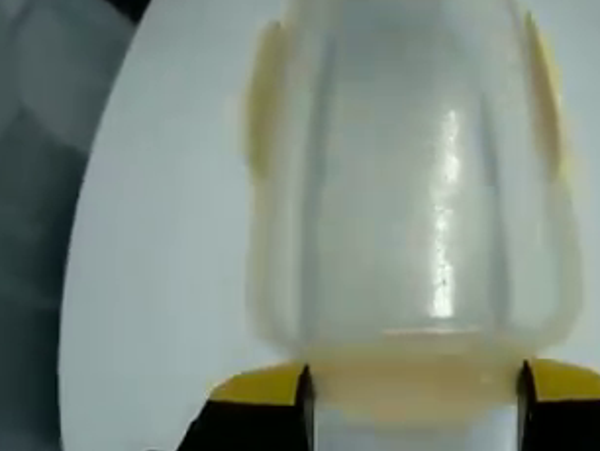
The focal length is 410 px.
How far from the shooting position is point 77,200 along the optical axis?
28.1 cm

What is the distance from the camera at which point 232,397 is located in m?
0.096

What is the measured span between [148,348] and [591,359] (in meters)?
0.256

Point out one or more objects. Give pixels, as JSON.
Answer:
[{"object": "clear plastic food container", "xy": [416, 185]}]

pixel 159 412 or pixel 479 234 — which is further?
pixel 159 412

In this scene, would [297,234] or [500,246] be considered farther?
[297,234]

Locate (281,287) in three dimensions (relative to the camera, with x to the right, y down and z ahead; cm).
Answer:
(-1.0, 3.2, 21.5)

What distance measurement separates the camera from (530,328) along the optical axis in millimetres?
180

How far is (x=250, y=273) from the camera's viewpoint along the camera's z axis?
234 mm

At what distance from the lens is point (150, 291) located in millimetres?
247

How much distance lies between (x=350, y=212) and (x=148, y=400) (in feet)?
0.556

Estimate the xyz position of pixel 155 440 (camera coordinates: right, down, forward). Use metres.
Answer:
(-0.096, 0.131, 0.221)

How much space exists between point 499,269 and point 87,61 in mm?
355

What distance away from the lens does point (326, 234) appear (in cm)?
20.6

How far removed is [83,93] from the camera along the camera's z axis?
0.310 m

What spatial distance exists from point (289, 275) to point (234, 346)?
56 millimetres

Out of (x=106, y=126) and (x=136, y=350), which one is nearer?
(x=136, y=350)

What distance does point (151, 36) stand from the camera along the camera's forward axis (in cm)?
31.6
